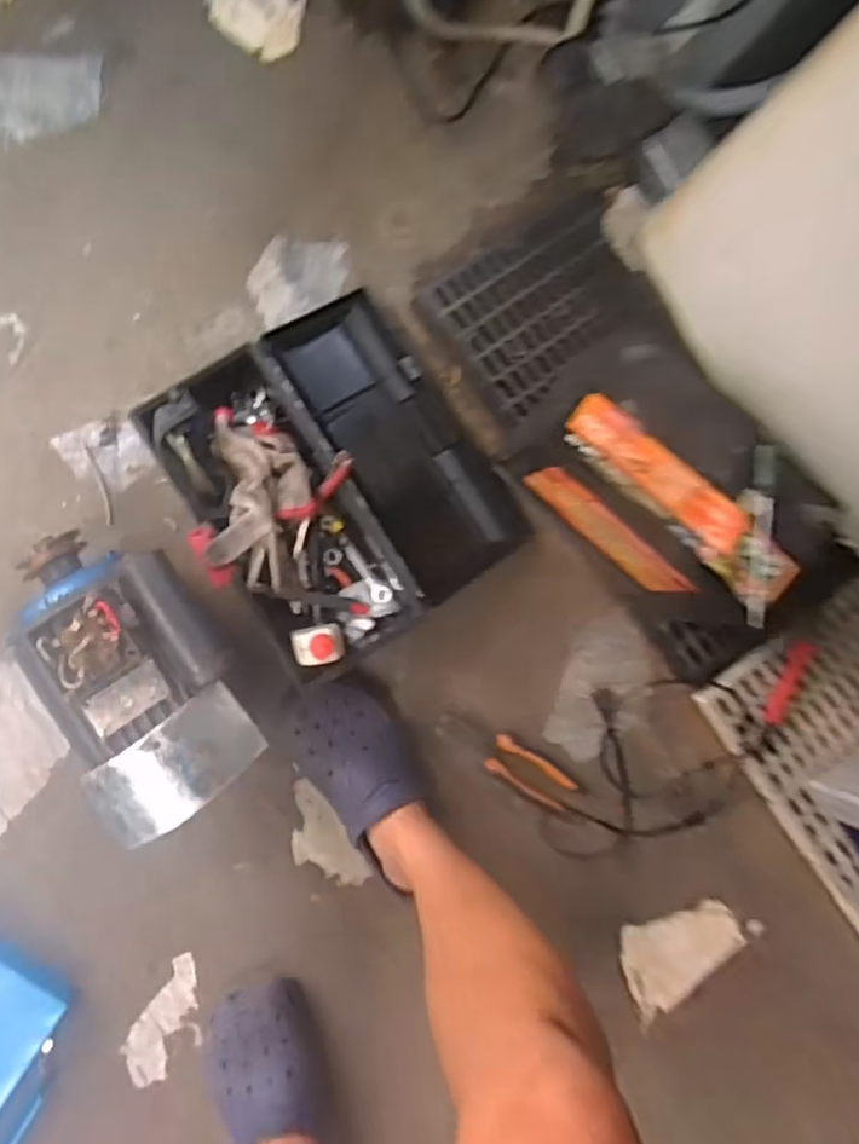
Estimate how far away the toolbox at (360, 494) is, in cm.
97.4
